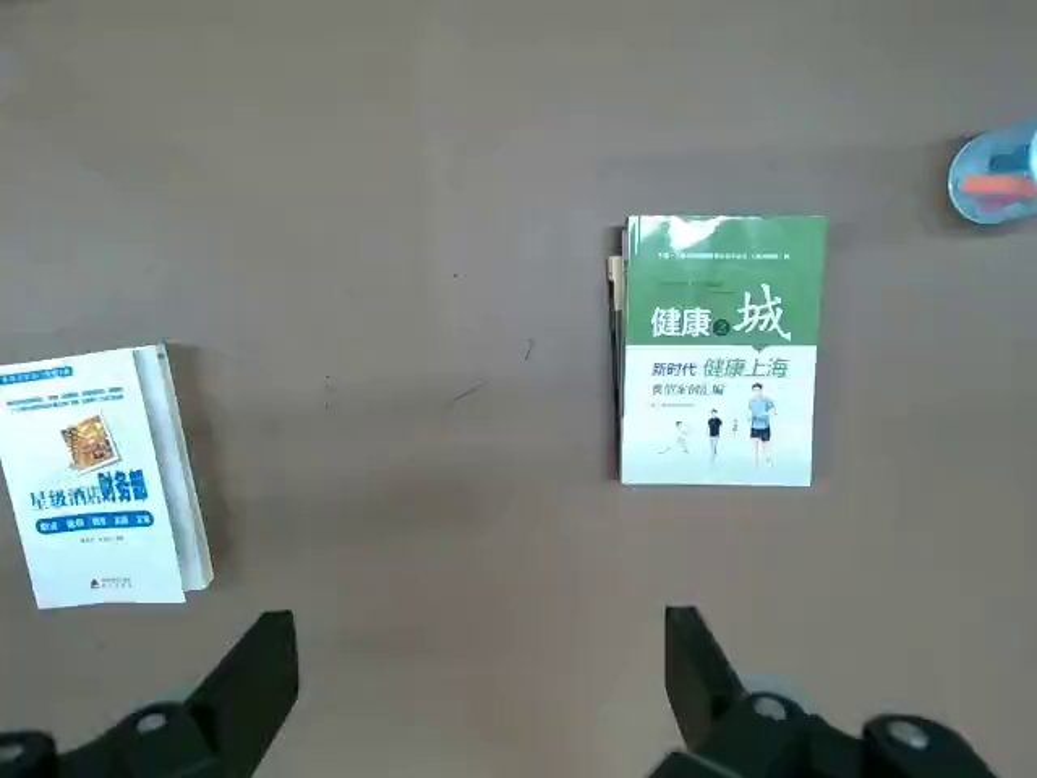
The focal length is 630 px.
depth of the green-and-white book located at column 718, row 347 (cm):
55.3
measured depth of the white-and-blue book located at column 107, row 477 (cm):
57.2
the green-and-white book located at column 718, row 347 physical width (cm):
17.9
